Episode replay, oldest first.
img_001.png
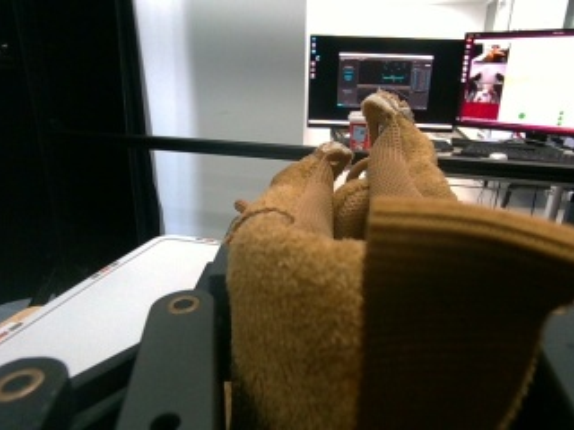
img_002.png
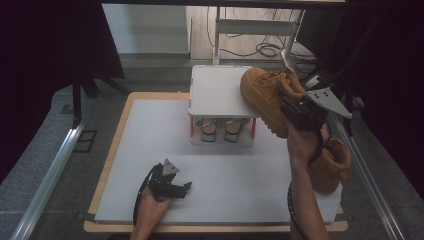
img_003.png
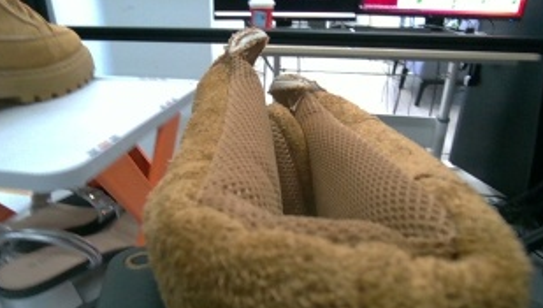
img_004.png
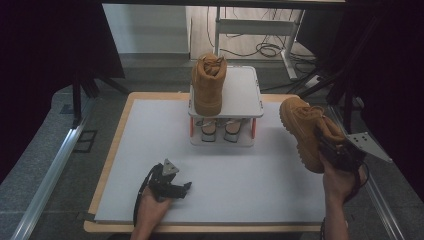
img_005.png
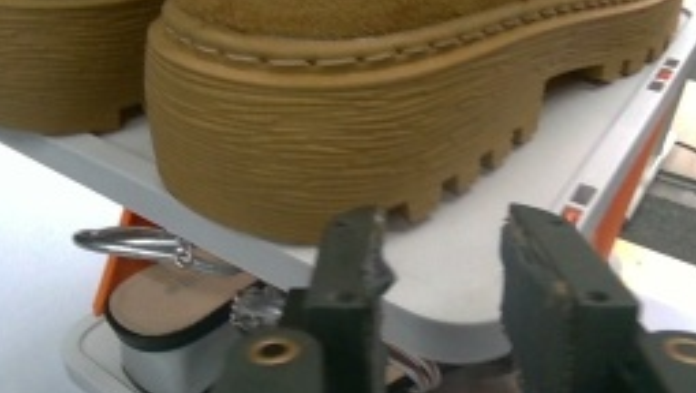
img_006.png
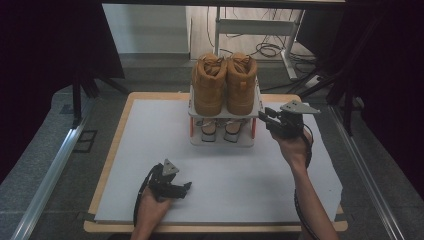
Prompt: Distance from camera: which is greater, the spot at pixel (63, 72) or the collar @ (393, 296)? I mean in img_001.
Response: The spot at pixel (63, 72).

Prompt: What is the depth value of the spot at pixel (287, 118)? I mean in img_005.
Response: 0.13 m.

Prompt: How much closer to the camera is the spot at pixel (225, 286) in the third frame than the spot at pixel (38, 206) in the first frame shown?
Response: 1.36 m.

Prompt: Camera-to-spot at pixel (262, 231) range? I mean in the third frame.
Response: 0.05 m.

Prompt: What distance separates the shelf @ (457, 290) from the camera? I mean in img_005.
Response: 0.12 m.

